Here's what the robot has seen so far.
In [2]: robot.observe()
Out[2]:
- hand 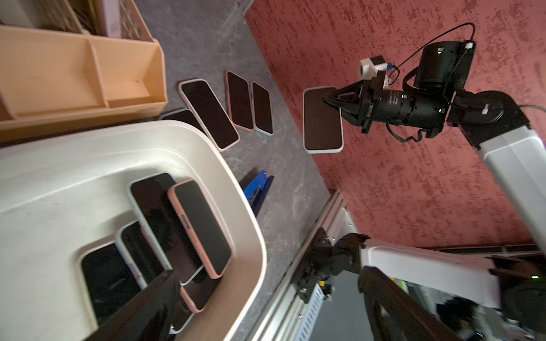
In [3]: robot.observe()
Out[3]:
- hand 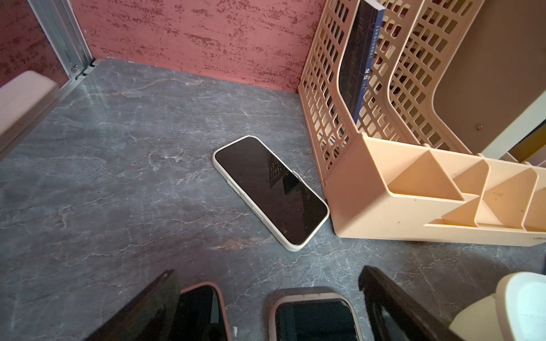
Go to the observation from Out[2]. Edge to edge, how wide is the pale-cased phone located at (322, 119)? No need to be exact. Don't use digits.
Three inches.
